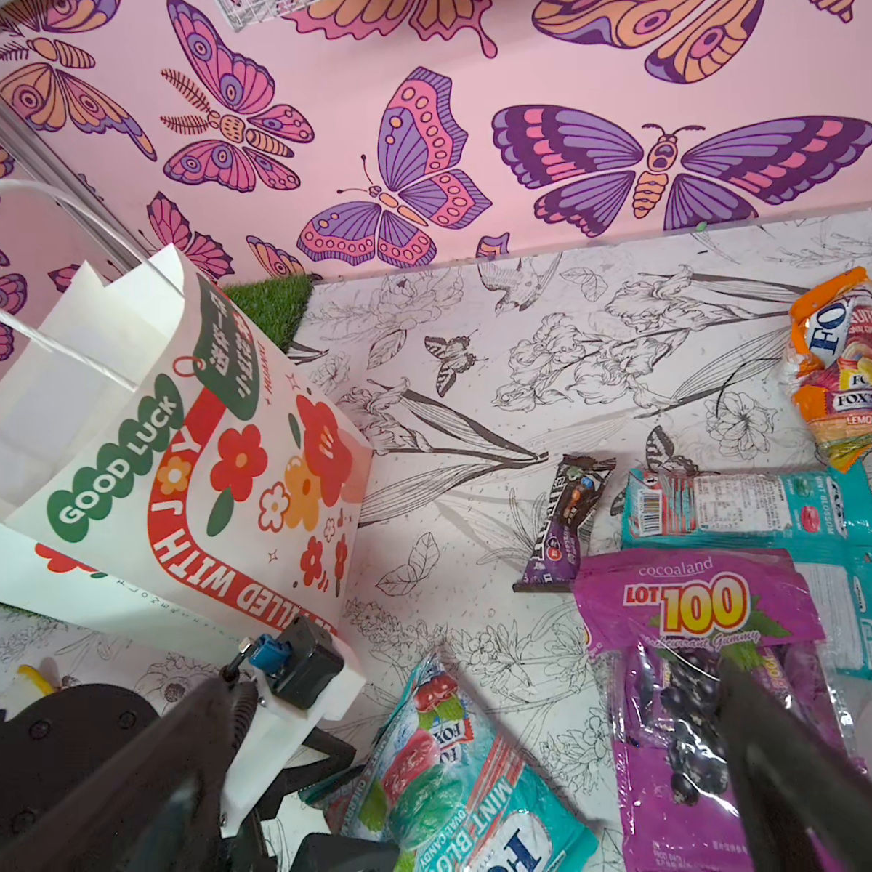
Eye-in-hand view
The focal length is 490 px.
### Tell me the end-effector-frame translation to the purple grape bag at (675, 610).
11.7 centimetres to the right / 12.9 centimetres down / 15.0 centimetres forward

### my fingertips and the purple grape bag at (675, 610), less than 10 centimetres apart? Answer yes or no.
no

